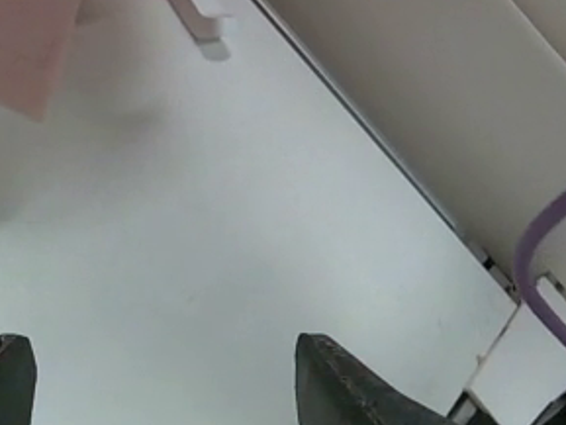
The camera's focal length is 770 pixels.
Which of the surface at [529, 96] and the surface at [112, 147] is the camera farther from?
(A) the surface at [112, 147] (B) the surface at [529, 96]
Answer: B
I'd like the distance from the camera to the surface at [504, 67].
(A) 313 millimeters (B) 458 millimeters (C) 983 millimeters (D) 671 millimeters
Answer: D
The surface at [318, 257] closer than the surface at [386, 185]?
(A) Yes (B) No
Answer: A
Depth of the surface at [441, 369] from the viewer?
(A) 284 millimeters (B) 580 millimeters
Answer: B
